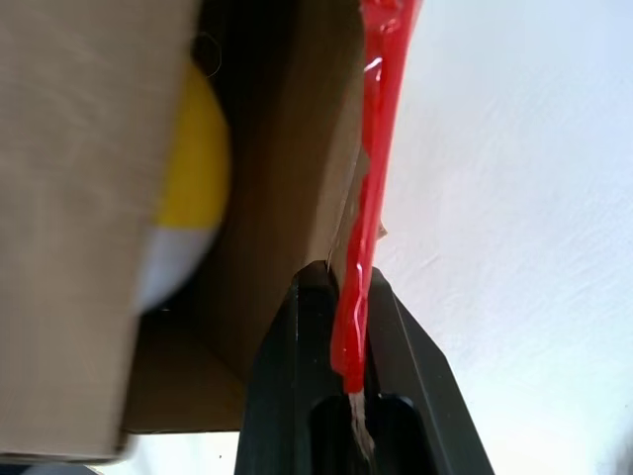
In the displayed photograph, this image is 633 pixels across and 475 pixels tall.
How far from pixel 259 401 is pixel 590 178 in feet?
0.653

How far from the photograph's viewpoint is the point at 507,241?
19.1cm

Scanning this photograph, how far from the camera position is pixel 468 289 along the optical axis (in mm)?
194

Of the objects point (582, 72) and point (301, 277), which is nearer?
point (301, 277)

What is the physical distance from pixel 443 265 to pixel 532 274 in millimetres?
45

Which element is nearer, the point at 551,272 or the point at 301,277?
the point at 301,277

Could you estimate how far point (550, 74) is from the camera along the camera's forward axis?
0.601 feet

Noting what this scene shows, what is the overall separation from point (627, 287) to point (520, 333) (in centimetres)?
5.7

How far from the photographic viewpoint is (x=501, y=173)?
0.616 feet

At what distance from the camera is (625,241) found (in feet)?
0.623

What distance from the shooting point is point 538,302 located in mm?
194

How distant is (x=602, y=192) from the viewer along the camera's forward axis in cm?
18.8

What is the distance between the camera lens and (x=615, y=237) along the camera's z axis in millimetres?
190

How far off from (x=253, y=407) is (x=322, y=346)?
1.4cm

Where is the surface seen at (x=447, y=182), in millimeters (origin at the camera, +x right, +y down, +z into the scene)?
(66, -27, 188)

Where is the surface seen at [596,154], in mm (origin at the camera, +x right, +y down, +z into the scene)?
(138, -40, 186)

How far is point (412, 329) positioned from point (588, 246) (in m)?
0.168

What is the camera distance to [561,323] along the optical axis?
0.195 metres

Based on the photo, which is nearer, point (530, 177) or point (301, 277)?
point (301, 277)

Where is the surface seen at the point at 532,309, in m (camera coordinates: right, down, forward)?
(0.111, 0.036, 0.194)

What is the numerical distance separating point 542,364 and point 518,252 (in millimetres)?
59
